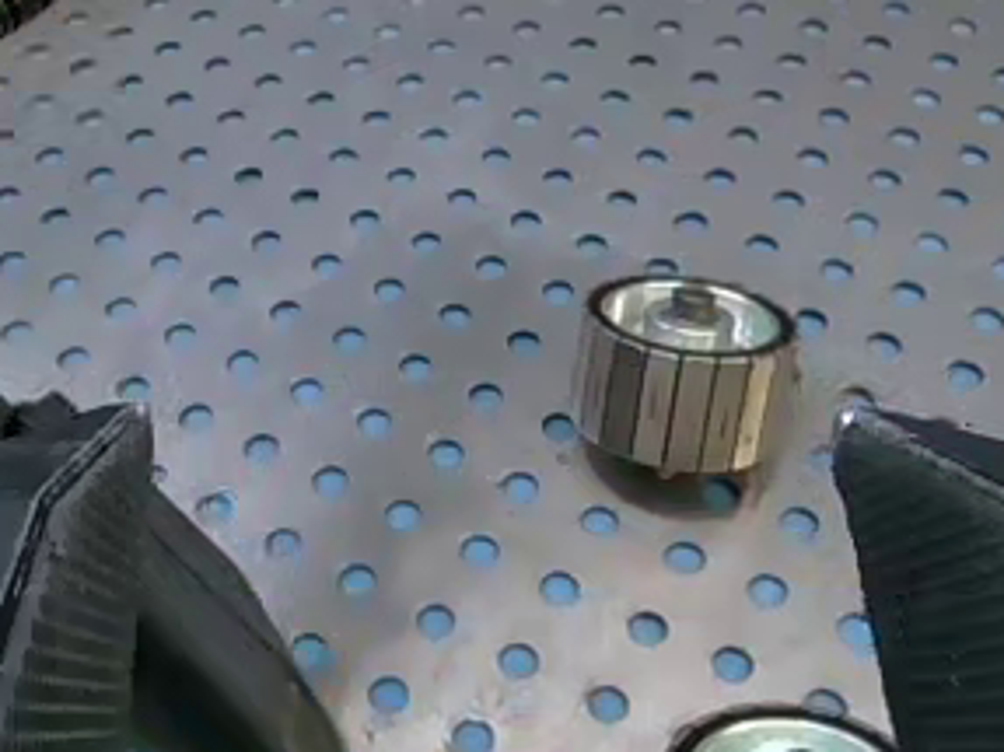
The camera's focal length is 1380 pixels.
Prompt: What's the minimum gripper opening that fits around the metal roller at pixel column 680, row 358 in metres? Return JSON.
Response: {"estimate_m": 0.036}

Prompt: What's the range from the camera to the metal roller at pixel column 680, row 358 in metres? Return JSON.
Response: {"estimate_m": 0.221}

